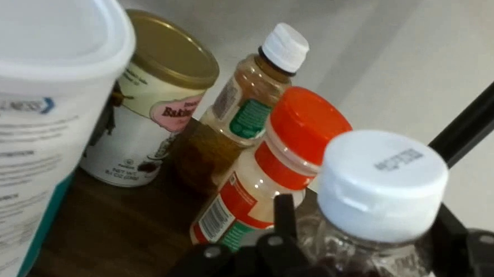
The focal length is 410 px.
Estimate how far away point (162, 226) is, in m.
0.291
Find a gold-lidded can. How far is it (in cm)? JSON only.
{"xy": [148, 103], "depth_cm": 24.8}
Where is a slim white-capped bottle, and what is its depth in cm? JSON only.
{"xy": [248, 103], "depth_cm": 28.7}
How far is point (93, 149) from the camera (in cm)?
27.1
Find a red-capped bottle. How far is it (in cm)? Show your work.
Location: (259, 187)
Endpoints: (237, 157), (302, 201)
Size in the image = sqrt((302 - 237)^2 + (201 - 157)^2) = 78 px
Physical size ≈ 5.1 cm
Depth = focal length * physical size / size in the image = 410 * 5.1 / 78 = 26.8 cm
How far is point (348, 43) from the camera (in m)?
0.466
